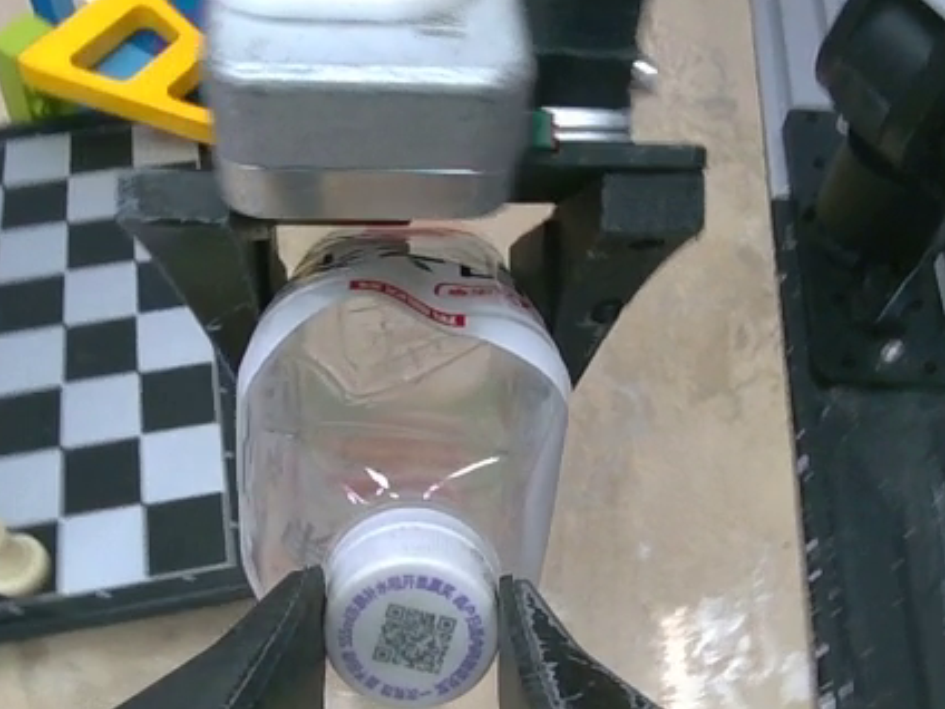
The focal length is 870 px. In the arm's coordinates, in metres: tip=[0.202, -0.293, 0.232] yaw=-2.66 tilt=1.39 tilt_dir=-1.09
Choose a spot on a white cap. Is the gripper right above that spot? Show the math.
White cap: at (411, 574)
Where the gripper would land: (409, 596)
Gap right in the picture ≈ 0.002 m
Gap up in the picture ≈ -0.001 m
Picture right, in the arm's axes = (cos(yaw), sin(yaw)) = (cos(-2.66), sin(-2.66)) = (-0.886, -0.463)
Picture up, in the arm's axes = (-sin(yaw), cos(yaw)) = (0.463, -0.886)
Move = gap right · picture right + gap up · picture up = 0.002 · (-0.886, -0.463) + (-0.001) · (0.463, -0.886) = (-0.002, 0.000) m
Goal = tip + move = (0.202, -0.293) + (-0.002, 0.000) = (0.200, -0.293) m
Distance to move = √((-0.002)² + 0.000²) = 0.002 m
Lined up (within 0.02 m)? 0.002 < 0.02, so yes
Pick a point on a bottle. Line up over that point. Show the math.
Bottle: at (402, 384)
Where the gripper would land: (409, 596)
Gap right in the picture ≈ -0.002 m
Gap up in the picture ≈ 0.048 m
Picture right, in the arm's axes = (cos(yaw), sin(yaw)) = (cos(-2.66), sin(-2.66)) = (-0.886, -0.463)
Picture up, in the arm's axes = (-sin(yaw), cos(yaw)) = (0.463, -0.886)
Move = gap right · picture right + gap up · picture up = -0.002 · (-0.886, -0.463) + 0.048 · (0.463, -0.886) = (0.024, -0.042) m
Goal = tip + move = (0.202, -0.293) + (0.024, -0.042) = (0.226, -0.335) m
Distance to move = √(0.024² + (-0.042)²) = 0.048 m
Lined up to begin with (within 0.02 m)? 0.048 ≥ 0.02, so no
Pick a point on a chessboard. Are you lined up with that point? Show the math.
Chessboard: at (5, 355)
Where the gripper would land: (409, 596)
Gap right in the picture ≈ -0.207 m
Gap up in the picture ≈ 0.202 m
Picture right, in the arm's axes = (cos(yaw), sin(yaw)) = (cos(-2.66), sin(-2.66)) = (-0.886, -0.463)
Picture up, in the arm's axes = (-sin(yaw), cos(yaw)) = (0.463, -0.886)
Move = gap right · picture right + gap up · picture up = -0.207 · (-0.886, -0.463) + 0.202 · (0.463, -0.886) = (0.277, -0.083) m
Goal = tip + move = (0.202, -0.293) + (0.277, -0.083) = (0.479, -0.376) m
Distance to move = √(0.277² + (-0.083)²) = 0.289 m
Lined up (within 0.02 m)? 0.289 ≥ 0.02, so no
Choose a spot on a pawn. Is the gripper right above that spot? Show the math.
Pawn: at (14, 567)
Where the gripper would land: (409, 596)
Gap right in the picture ≈ -0.168 m
Gap up in the picture ≈ 0.087 m
Picture right, in the arm's axes = (cos(yaw), sin(yaw)) = (cos(-2.66), sin(-2.66)) = (-0.886, -0.463)
Picture up, in the arm's axes = (-sin(yaw), cos(yaw)) = (0.463, -0.886)
Move = gap right · picture right + gap up · picture up = -0.168 · (-0.886, -0.463) + 0.087 · (0.463, -0.886) = (0.189, 0.001) m
Goal = tip + move = (0.202, -0.293) + (0.189, 0.001) = (0.391, -0.292) m
Distance to move = √(0.189² + 0.001²) = 0.189 m
Lined up (within 0.02 m)? 0.189 ≥ 0.02, so no
